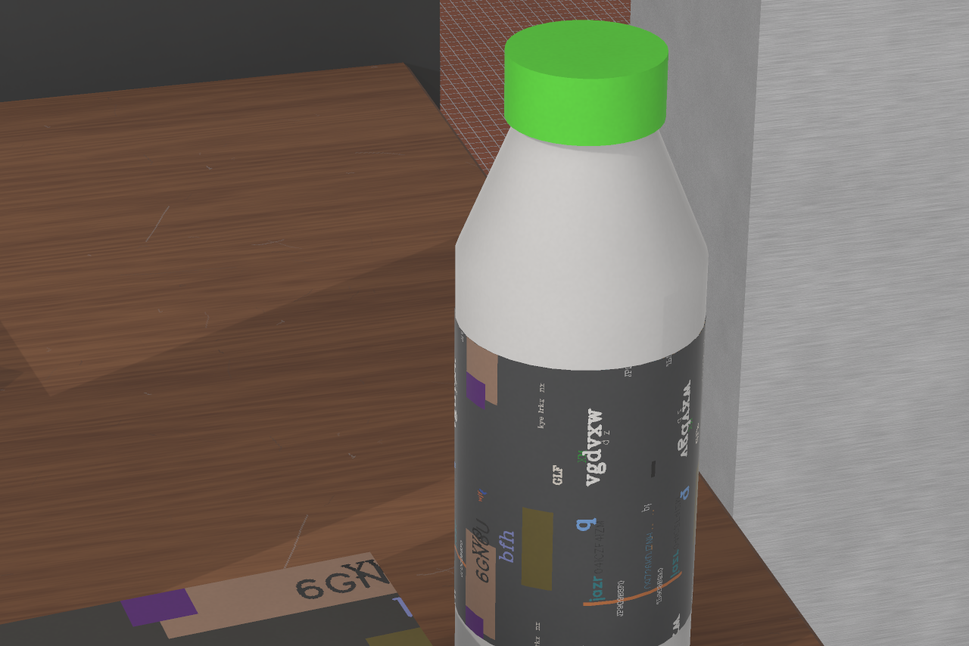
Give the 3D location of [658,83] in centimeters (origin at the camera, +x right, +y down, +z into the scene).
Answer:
(3.2, -4.3, 49.4)

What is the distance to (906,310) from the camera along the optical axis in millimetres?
1585

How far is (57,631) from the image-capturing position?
0.508 m

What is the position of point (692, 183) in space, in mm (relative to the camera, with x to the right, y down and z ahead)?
(123, -83, 1614)

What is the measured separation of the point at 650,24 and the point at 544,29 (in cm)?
115.5

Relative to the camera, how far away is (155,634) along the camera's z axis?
1.666ft

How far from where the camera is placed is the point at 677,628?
0.541 metres

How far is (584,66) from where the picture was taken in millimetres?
492

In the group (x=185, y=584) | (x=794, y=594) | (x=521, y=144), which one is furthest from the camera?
(x=794, y=594)

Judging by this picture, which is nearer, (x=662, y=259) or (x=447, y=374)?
(x=662, y=259)

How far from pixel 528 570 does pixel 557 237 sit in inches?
2.73

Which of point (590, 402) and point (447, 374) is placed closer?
point (590, 402)

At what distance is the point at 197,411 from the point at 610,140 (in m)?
0.193

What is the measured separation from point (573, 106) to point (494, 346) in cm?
4.9

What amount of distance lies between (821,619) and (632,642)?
1.156m

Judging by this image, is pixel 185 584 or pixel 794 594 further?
pixel 794 594

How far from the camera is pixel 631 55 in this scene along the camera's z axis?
496 millimetres

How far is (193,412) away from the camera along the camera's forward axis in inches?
25.69

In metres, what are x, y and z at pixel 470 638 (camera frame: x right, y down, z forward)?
(-0.003, 0.063, 0.543)

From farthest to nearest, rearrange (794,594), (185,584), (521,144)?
(794,594), (185,584), (521,144)

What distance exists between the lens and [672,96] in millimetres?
1629

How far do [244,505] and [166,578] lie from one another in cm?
3.4

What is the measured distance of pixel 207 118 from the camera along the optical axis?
2.678 feet
